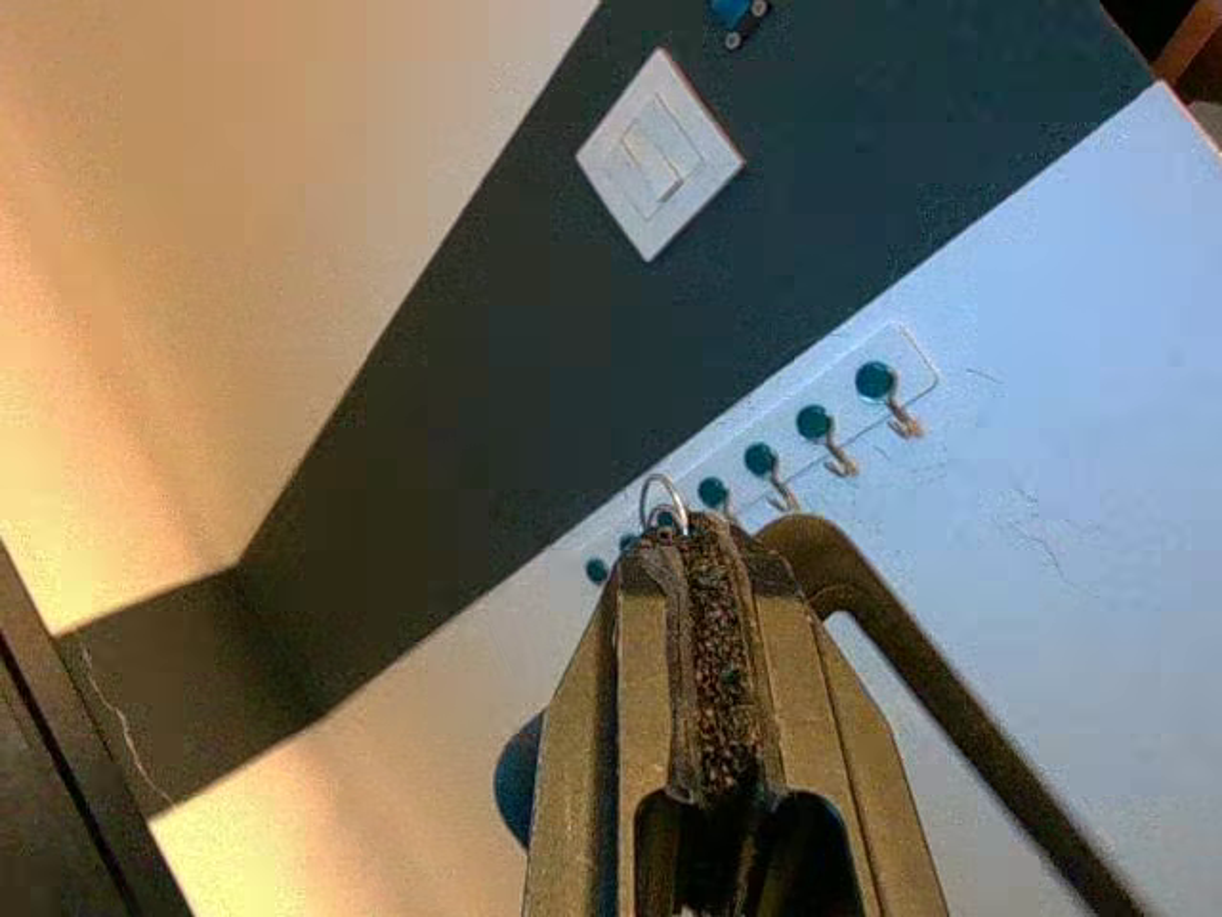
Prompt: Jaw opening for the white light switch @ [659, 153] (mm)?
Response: 75

